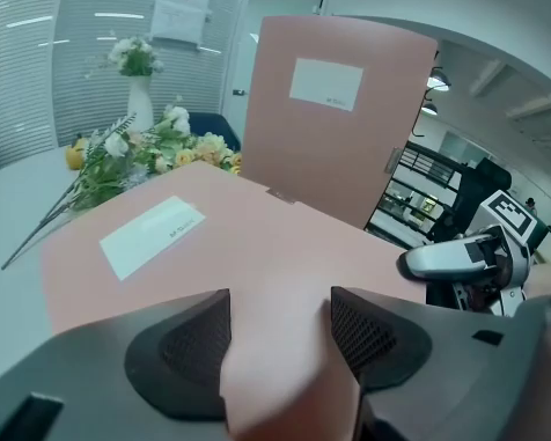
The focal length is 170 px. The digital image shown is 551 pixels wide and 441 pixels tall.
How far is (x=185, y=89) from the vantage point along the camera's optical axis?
0.89 m

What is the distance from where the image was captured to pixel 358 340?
68 mm

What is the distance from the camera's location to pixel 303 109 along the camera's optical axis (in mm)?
210

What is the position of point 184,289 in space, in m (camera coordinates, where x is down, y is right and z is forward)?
(0.044, -0.057, 0.101)

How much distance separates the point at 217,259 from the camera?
0.11 meters

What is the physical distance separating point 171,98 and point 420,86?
1260mm

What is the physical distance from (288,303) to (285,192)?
21.1 centimetres

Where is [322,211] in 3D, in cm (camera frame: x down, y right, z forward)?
(-1.4, 7.4, 27.2)

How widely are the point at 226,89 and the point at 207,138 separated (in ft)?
3.39

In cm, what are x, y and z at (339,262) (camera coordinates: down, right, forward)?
(3.0, 4.4, 11.7)

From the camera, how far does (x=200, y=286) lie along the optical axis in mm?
103

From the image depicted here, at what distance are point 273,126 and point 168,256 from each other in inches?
8.86

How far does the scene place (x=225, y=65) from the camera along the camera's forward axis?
0.95 meters

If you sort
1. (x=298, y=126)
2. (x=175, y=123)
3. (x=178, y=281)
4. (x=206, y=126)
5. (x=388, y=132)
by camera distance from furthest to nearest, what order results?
(x=206, y=126) → (x=175, y=123) → (x=298, y=126) → (x=388, y=132) → (x=178, y=281)

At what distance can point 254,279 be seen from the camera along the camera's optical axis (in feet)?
0.35

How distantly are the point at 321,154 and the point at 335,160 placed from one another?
0.070ft

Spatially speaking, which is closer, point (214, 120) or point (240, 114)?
point (214, 120)

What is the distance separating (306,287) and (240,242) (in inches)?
2.09

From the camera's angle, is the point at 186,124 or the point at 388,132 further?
the point at 186,124

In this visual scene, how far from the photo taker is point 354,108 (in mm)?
180

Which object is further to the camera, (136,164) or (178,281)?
(136,164)

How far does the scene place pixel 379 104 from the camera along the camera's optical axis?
0.16m

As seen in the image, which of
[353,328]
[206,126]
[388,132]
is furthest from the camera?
[206,126]
